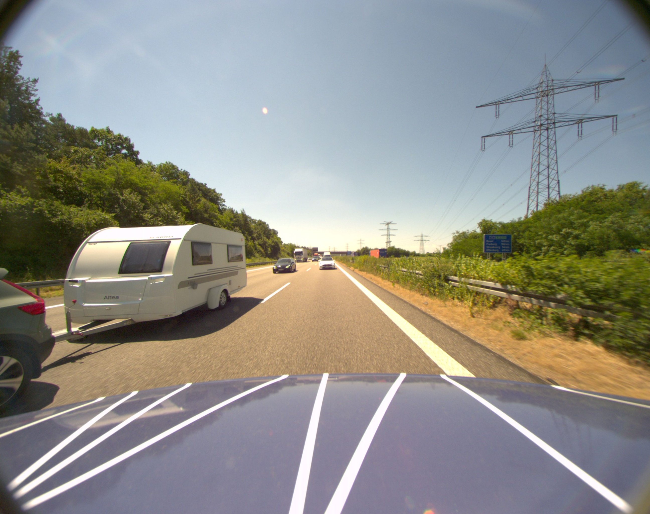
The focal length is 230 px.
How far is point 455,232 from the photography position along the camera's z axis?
5328 cm

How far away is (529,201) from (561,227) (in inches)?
1235

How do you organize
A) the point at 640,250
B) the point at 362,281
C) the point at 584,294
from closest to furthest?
the point at 584,294 < the point at 362,281 < the point at 640,250

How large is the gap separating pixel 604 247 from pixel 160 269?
122 feet

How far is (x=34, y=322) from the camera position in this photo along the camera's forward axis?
2.68m

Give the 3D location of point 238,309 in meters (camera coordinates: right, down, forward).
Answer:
(-2.92, 1.65, 7.56)

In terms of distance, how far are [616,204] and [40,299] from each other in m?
52.4

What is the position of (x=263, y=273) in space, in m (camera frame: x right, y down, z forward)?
(-6.55, 1.46, 23.73)

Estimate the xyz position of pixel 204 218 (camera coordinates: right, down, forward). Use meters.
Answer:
(-21.69, -7.21, 40.46)

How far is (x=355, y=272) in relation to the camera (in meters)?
21.3

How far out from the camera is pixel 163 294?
15.7 ft

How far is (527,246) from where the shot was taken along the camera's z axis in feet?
116

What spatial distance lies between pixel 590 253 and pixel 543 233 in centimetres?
536

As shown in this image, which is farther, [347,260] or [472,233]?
[472,233]

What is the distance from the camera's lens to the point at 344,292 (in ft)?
33.6

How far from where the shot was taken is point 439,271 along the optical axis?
27.0ft

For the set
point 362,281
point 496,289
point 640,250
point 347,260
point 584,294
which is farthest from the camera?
point 347,260

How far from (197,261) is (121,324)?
2.00m

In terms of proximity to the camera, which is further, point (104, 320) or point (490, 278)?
point (490, 278)

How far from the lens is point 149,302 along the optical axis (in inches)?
188

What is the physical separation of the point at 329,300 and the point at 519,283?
220 inches

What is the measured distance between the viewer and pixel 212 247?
257 inches

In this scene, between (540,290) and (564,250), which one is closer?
(540,290)
